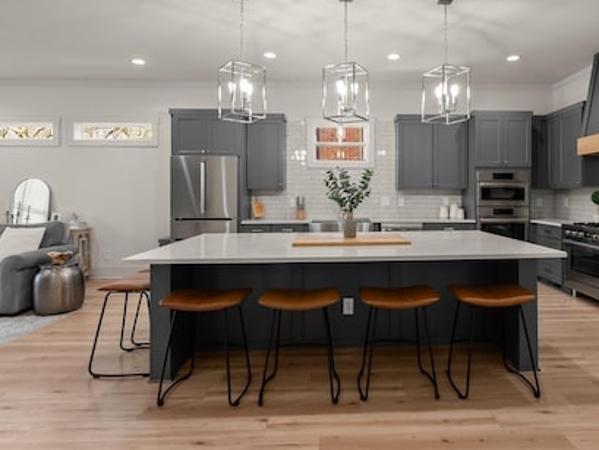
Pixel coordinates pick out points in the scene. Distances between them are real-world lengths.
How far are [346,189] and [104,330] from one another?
270 cm

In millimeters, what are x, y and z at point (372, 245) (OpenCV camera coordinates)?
(572, 150, 3182)

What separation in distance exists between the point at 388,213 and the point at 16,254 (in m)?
4.63

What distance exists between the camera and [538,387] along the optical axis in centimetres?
252

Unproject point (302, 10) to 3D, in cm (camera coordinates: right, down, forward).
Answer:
(4, -199, 380)

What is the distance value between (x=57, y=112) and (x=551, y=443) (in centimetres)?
736

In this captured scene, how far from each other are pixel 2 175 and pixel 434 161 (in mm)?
6473

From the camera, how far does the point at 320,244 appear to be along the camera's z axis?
3205 mm

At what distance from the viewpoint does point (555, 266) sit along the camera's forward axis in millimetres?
5183

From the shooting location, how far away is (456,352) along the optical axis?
3260 mm

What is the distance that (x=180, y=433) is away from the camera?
2.48 metres

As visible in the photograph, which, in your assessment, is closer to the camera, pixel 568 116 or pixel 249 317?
pixel 249 317

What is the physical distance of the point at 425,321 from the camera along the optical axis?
10.8ft

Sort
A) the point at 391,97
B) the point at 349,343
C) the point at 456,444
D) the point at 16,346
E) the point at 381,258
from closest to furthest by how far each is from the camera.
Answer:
the point at 456,444
the point at 381,258
the point at 349,343
the point at 16,346
the point at 391,97

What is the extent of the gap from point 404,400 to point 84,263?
5.48m

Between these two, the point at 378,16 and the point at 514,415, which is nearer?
the point at 514,415

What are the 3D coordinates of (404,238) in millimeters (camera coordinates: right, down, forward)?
(900, 107, 3474)

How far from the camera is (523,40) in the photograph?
4249 mm

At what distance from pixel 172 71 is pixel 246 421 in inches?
195

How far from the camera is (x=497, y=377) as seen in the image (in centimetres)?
284

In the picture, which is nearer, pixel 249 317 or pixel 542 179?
pixel 249 317

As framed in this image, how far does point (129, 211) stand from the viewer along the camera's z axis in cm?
682

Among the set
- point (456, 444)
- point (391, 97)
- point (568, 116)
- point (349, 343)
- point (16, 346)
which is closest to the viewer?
point (456, 444)
